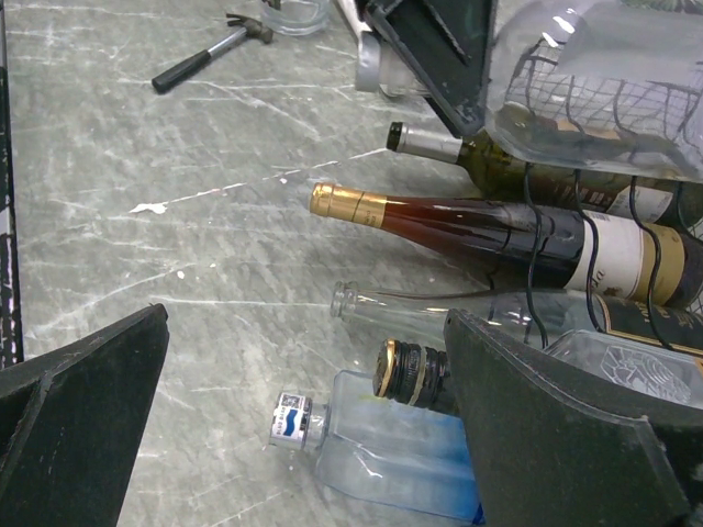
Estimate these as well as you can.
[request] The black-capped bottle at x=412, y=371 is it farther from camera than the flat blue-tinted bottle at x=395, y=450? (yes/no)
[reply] no
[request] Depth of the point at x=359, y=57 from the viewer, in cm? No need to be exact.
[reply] It's about 26 centimeters away.
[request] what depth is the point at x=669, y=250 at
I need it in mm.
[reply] Approximately 391 millimeters.
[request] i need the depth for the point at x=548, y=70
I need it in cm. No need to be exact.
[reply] Estimated at 25 centimeters.
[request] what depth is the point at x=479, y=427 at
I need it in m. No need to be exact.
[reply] It's about 0.12 meters away.
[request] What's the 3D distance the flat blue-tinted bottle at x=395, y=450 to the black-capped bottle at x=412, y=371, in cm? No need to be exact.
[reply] Close to 8 centimeters.
